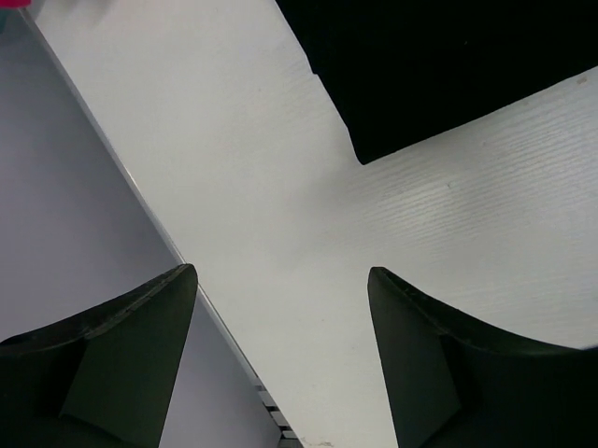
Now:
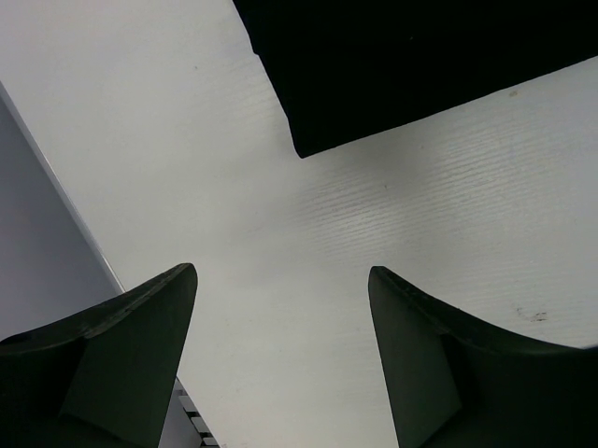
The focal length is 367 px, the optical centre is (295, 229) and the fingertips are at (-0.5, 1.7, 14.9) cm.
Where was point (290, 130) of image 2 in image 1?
[350, 139]
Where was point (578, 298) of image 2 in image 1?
out of view
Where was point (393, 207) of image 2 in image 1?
[458, 205]
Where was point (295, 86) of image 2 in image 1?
[353, 97]
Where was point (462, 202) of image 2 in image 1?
[532, 195]
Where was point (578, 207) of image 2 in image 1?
out of view
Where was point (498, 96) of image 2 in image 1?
[564, 85]
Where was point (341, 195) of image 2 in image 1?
[404, 197]
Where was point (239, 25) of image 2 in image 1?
[297, 47]
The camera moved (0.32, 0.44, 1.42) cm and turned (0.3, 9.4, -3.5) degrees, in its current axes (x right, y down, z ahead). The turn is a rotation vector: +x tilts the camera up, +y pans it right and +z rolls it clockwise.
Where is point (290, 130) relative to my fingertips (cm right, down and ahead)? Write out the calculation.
Same point in image 1: (350, 139)
Lens distortion: small
With the camera's turn undone = (350, 139) rotated by (-0.3, -9.4, 3.5) degrees = (295, 144)
Parallax in y = 144 − 130 = 14 px
Pixels from centre = 144 − 229 = -85 px
Depth = (focal length × move down − pixels from centre × move ahead) ÷ parallax = (367 × 0.44 − (-85) × 1.42) ÷ 14 = (161.48 − (-120.7)) ÷ 14 = 282.18 ÷ 14 = 20.2 cm
Right of the camera = (x − centre x) × depth ÷ focal length = (290 − 295) × 20.2 ÷ 367 = -0.3 cm
Down from the camera = (y − centre y) × depth ÷ focal length = (130 − 229) × 20.2 ÷ 367 = -5.4 cm
Offset = (right, down, depth) − fingertips = (-0.3, -5.4, 20.2) − (-0.5, 1.7, 14.9) = (0.2, -7.1, 5.3) cm
Between the fingers? no
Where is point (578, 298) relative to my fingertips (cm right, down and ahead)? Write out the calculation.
Same point in image 1: out of view, so can't triangulate
Estimated depth ≈ 20.3 cm
Right of the camera ≈ 16.0 cm
Down from the camera ≈ 3.8 cm
Offset = (right, down, depth) − fingertips = (16.0, 3.8, 20.3) − (-0.5, 1.7, 14.9) = (16.5, 2.1, 5.4) cm
Between the fingers? no
